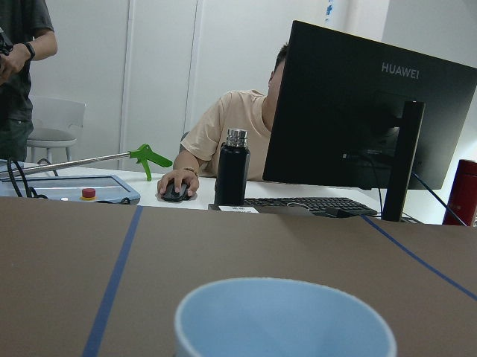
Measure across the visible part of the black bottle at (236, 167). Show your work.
Real span ~ 6.5 cm
Edge pixels: (218, 165), (247, 169)
Span in pixels = sqrt((247 - 218)**2 + (169 - 165)**2) = 29 px
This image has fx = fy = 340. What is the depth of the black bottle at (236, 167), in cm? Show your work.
Distance = focal length * real span / span in pixels = 340 * 6.5 / 29 = 76.2 cm
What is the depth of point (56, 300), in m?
0.30
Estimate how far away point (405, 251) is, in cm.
51.7
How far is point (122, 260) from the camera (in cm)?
38.0
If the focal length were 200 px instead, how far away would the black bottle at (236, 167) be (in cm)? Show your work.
Distance = focal length * real span / span in pixels = 200 * 6.5 / 29 = 44.8 cm
